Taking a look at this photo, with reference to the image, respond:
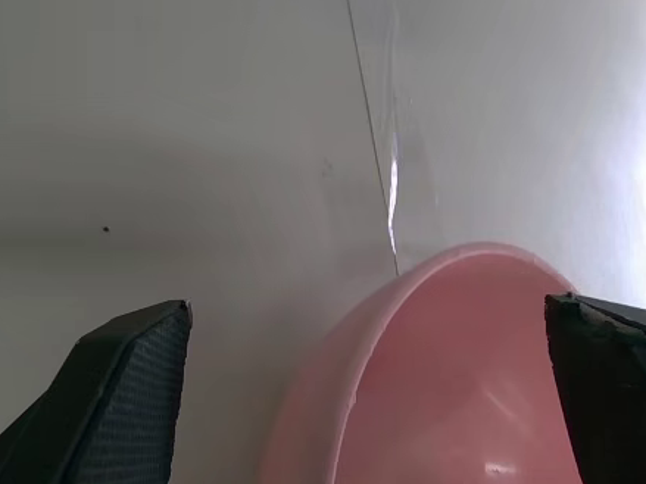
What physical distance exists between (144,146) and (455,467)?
13.2 cm

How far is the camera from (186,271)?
0.483 ft

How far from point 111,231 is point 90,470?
0.280ft

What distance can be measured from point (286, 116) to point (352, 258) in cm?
5.1

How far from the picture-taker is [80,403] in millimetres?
64

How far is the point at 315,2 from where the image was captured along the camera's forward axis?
0.209 m

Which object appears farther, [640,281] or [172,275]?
[640,281]

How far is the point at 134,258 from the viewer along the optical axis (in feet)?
0.458

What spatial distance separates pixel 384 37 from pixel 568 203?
160mm

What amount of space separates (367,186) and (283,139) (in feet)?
0.127

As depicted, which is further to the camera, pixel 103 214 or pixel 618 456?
pixel 103 214

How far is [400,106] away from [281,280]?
0.099 meters

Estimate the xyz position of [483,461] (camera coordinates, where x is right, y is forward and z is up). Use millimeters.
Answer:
(51, 183, -70)

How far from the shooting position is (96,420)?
6.2 cm

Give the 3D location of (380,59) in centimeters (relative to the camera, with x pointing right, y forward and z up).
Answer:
(2.2, 22.8, 7.1)

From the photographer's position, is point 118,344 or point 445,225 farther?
point 445,225

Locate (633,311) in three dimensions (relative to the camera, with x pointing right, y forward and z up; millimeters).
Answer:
(45, 85, -10)

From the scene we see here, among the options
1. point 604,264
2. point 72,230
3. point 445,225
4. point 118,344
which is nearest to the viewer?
point 118,344

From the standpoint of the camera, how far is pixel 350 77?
21.3cm

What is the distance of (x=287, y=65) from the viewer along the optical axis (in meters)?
0.192

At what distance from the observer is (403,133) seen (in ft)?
0.751

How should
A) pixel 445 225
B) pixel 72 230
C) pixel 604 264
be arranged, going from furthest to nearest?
1. pixel 604 264
2. pixel 445 225
3. pixel 72 230

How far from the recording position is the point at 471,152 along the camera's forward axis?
26.0 centimetres
